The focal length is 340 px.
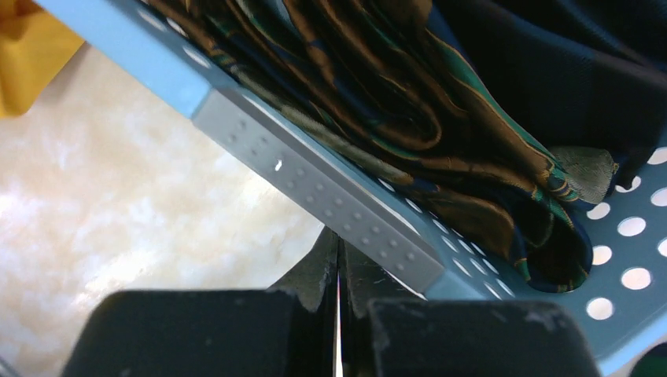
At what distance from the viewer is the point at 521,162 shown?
13.0 cm

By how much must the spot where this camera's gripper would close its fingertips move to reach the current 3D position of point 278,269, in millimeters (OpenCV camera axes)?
(-34, 26, 40)

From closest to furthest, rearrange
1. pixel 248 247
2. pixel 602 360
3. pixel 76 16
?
pixel 76 16
pixel 602 360
pixel 248 247

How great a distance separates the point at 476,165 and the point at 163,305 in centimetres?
12.6

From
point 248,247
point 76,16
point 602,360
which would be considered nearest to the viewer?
point 76,16

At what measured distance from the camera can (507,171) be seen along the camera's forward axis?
134mm

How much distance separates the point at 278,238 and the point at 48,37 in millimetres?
132

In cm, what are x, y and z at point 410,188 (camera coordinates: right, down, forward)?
(2.8, 0.0, 13.5)

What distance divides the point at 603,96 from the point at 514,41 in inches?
1.61

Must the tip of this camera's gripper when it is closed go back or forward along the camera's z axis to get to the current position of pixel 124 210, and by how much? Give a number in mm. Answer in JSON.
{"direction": "forward", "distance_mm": 32}

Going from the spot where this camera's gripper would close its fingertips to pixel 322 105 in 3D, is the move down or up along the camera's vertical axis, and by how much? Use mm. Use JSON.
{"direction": "up", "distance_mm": 52}

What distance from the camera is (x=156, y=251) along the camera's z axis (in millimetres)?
187

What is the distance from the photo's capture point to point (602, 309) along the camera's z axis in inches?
4.30

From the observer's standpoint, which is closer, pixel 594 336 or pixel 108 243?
pixel 594 336

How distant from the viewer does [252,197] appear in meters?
0.179

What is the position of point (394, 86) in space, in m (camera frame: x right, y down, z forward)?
(0.022, -0.041, 0.134)

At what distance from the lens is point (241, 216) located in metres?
0.181

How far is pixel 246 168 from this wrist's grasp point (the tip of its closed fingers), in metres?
0.061

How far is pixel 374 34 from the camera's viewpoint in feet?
0.436

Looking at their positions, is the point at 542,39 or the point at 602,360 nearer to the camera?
the point at 602,360

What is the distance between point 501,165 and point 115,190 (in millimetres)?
188

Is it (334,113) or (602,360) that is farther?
(334,113)

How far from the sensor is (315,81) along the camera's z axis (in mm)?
133

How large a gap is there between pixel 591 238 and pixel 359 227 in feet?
0.346

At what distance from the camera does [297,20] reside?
13.0 centimetres

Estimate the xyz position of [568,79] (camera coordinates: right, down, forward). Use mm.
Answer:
(89, -42, 130)

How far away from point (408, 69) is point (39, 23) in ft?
0.480
